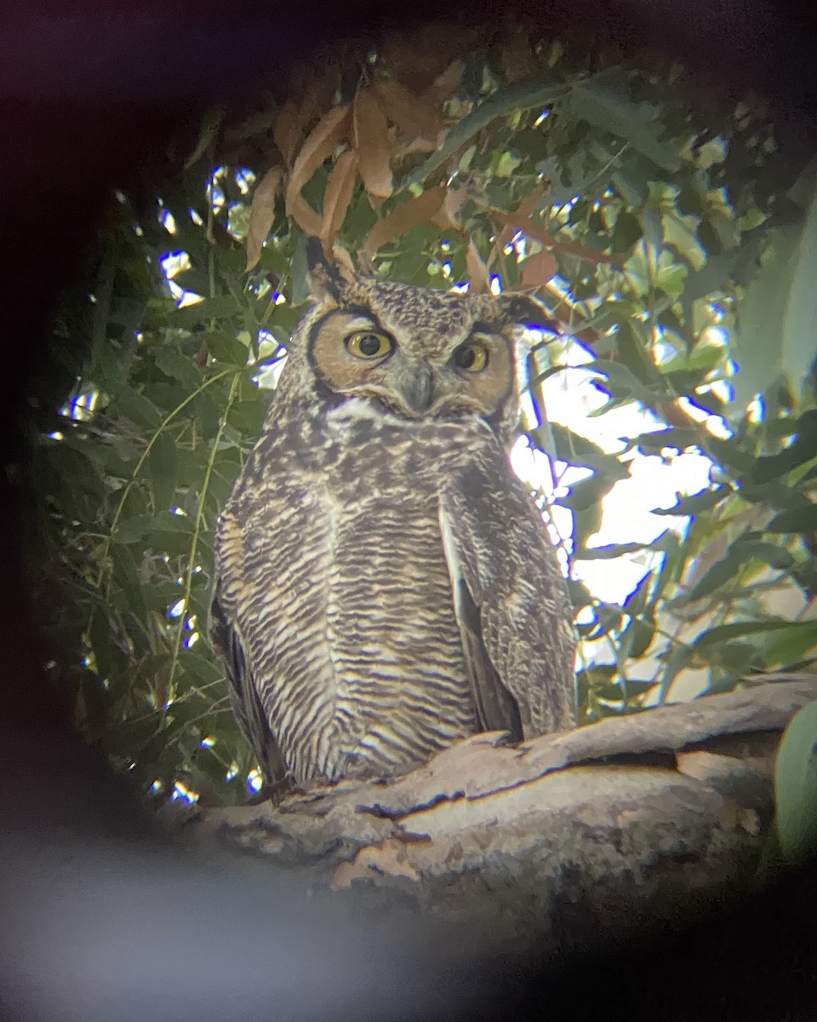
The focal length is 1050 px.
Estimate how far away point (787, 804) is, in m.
0.77
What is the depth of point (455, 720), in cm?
83.2
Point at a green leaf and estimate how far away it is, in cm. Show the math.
Location: (485, 117)
Edges: (403, 182), (551, 82)
Apparent span = √((551 - 403)² + (182 - 82)²) = 179 px
True span ≈ 14.1 cm
Distance from the camera = focal length · true span / apparent span = 1050 · 14.1 / 179 = 82.7 cm
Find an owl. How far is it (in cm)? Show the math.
Location: (388, 542)
Edges: (379, 776), (400, 285)
Apparent span = √((400 - 379)² + (776 - 285)²) = 491 px
True span ≈ 40.0 cm
Distance from the camera = focal length · true span / apparent span = 1050 · 40.0 / 491 = 85.5 cm
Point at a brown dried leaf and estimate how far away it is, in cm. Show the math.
Location: (548, 237)
Edges: (488, 210), (617, 261)
Apparent span = √((617 - 488)² + (261 - 210)²) = 139 px
True span ≈ 10.9 cm
Distance from the camera = focal length · true span / apparent span = 1050 · 10.9 / 139 = 82.3 cm
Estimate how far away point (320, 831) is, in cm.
81.7
